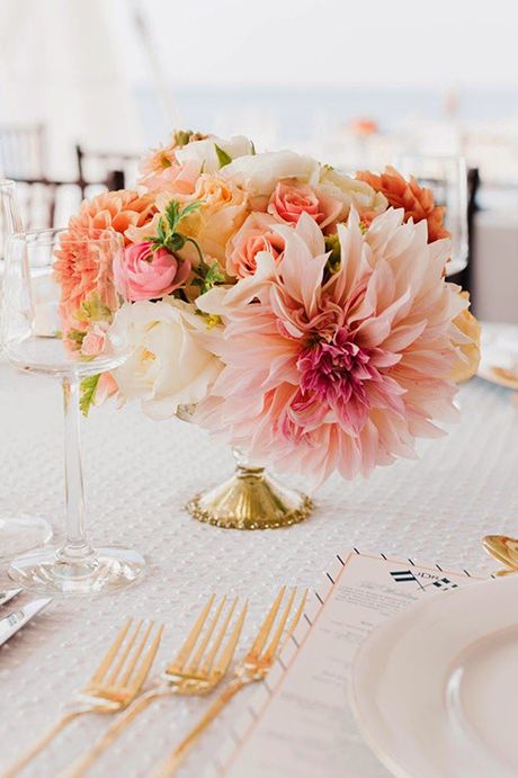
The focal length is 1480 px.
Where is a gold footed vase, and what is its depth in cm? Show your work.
Pixel: (250, 501)
Edge pixels: (190, 500), (312, 503)
Apparent size = √((312 - 190)² + (503 - 500)²) = 122 px
True size ≈ 8.8 cm
Distance from the camera = focal length × true size / apparent size = 1480 × 8.8 / 122 = 106.8 cm
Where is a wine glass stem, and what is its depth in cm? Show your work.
Pixel: (73, 475)
Edge pixels: (71, 378), (76, 561)
Apparent size = √((76 - 71)² + (561 - 378)²) = 183 px
True size ≈ 11.8 cm
Distance from the camera = focal length × true size / apparent size = 1480 × 11.8 / 183 = 95.4 cm
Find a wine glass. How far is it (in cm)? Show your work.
Pixel: (445, 196)
Edge pixels: (429, 155), (466, 265)
Apparent size = √((466 - 429)² + (265 - 155)²) = 116 px
True size ≈ 10.5 cm
Distance from the camera = focal length × true size / apparent size = 1480 × 10.5 / 116 = 134.0 cm
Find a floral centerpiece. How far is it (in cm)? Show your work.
Pixel: (277, 304)
Edge pixels: (71, 226), (466, 375)
Apparent size = √((466 - 71)² + (375 - 226)²) = 422 px
True size ≈ 26.7 cm
Distance from the camera = focal length × true size / apparent size = 1480 × 26.7 / 422 = 93.6 cm
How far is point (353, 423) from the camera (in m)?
0.91
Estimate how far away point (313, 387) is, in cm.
91.0
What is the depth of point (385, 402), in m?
0.92
